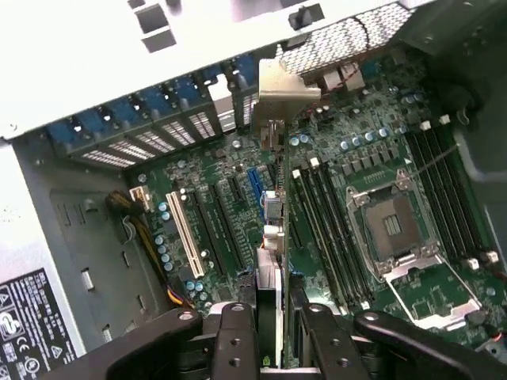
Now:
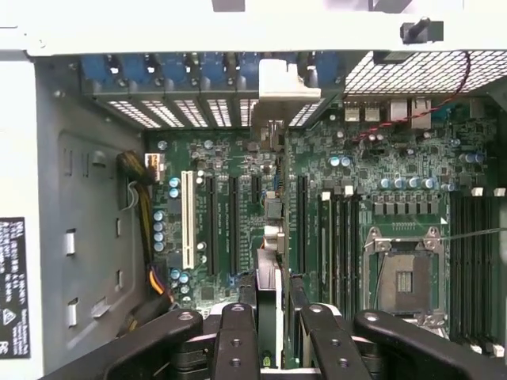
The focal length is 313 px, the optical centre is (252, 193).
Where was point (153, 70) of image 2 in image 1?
[109, 117]
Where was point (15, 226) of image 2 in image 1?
[38, 277]
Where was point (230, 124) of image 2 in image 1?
[194, 140]
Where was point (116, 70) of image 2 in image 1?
[79, 128]
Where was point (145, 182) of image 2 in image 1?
[136, 214]
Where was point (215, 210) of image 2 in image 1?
[207, 219]
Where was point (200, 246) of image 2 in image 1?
[203, 254]
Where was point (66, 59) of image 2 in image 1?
[35, 133]
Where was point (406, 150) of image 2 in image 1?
[353, 110]
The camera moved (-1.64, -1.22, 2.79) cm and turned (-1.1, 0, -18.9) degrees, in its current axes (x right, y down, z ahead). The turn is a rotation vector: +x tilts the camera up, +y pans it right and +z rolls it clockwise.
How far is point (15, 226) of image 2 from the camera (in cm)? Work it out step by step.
Same point in image 1: (38, 277)
Lens distortion: small
Without the rotation = (38, 277) rotated by (1.1, 0, 18.9) degrees = (24, 197)
Shift in y = 197 - 226 = -29 px
Pixels from centre = 197 - 193 = 4 px
Depth = (focal length * move down - pixels from centre * move ahead) / shift = (313 * (-1.22) - 4 * 2.79) / (-29) = (-381.86 - 11.16) / (-29) = -393.02 / (-29) = 13.6 cm
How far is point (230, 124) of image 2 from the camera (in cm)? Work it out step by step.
Same point in image 1: (194, 140)
Lens distortion: small
Without the rotation = (194, 140) rotated by (1.1, 0, 18.9) degrees = (215, 118)
Shift in x = 215 - 230 = -15 px
Pixels from centre = 215 - 252 = -37 px
Depth = (focal length * move right - pixels from centre * move ahead) / shift = (313 * (-1.64) - (-37) * 2.79) / (-15) = (-513.32 - (-103.23)) / (-15) = -410.09 / (-15) = 27.3 cm
